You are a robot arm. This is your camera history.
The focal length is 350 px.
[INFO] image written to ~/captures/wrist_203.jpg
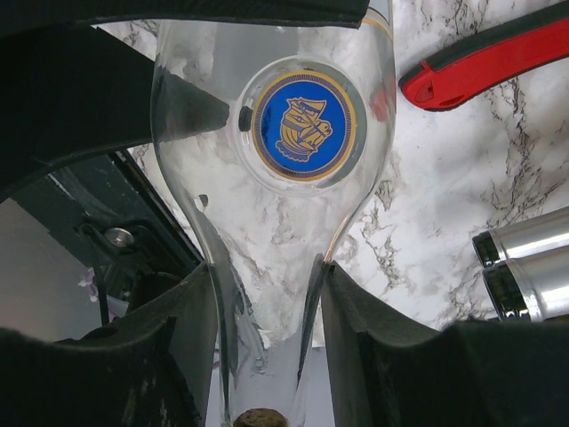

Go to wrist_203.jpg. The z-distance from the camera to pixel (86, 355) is 1.7 in.
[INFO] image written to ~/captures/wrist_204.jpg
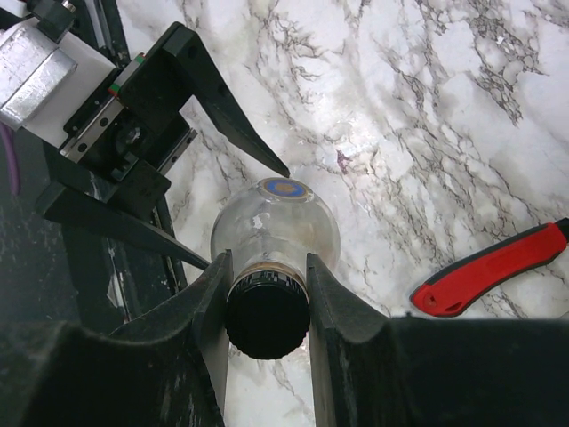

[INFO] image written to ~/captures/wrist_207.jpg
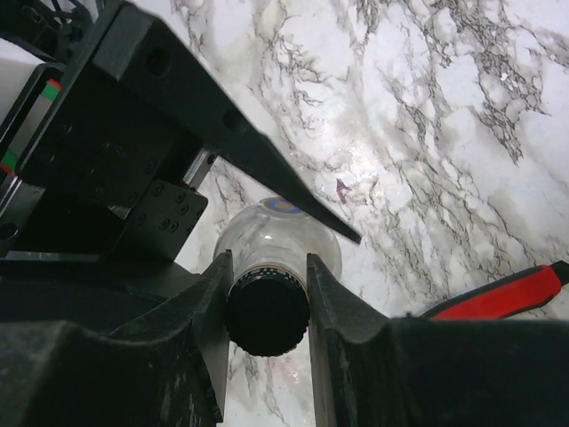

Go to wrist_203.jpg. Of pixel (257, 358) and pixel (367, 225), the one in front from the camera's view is pixel (257, 358).
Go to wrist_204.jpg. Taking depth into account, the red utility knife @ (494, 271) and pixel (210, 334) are 11.5 in apart.
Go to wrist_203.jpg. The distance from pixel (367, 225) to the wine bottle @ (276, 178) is 10.9 in.
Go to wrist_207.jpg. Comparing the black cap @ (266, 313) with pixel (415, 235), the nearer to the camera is the black cap @ (266, 313).
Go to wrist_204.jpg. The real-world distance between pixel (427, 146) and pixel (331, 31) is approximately 6.8 in.
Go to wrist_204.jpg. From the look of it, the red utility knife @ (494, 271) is 12.0 in from the camera.
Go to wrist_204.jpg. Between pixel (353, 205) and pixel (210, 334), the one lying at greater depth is pixel (353, 205).
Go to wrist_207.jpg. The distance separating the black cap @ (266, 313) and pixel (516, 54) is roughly 15.3 in.
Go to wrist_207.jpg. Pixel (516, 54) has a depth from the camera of 13.8 in.
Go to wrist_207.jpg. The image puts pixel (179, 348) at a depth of 2.8 in.
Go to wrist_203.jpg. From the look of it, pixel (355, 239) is 14.6 in from the camera.
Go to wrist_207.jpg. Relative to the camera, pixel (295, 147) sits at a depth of 15.3 in.
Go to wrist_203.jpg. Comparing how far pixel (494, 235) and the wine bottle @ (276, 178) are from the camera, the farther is pixel (494, 235).
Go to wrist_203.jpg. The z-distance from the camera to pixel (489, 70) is 8.6 in.
